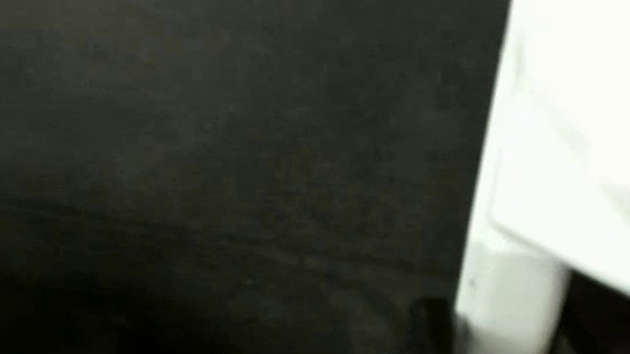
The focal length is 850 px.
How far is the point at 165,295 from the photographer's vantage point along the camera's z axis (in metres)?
0.200

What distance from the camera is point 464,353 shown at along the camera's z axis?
14.6 cm

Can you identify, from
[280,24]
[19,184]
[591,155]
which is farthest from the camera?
[19,184]

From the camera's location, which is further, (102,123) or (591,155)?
(102,123)

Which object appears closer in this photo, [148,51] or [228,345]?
[148,51]

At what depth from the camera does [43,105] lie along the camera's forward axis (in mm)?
181

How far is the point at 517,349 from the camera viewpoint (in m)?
0.147

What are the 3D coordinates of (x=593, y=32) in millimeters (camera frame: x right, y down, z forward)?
(37, -19, 113)

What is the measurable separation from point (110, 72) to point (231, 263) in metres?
0.049

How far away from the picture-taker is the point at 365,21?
161 millimetres

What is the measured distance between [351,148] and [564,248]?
0.057 meters

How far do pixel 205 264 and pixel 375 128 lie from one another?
0.053 m

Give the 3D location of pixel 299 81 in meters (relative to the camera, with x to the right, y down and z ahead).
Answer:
(-0.003, -0.018, 0.169)

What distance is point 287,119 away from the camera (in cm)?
17.3

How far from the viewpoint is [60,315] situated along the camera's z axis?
173 mm

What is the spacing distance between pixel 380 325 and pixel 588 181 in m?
0.083

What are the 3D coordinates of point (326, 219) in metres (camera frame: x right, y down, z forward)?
(0.003, 0.009, 0.183)

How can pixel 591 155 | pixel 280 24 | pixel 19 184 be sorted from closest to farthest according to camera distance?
pixel 591 155, pixel 280 24, pixel 19 184

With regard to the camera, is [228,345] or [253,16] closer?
[253,16]

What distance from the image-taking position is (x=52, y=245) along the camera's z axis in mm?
198

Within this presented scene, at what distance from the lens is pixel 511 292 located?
0.462 feet
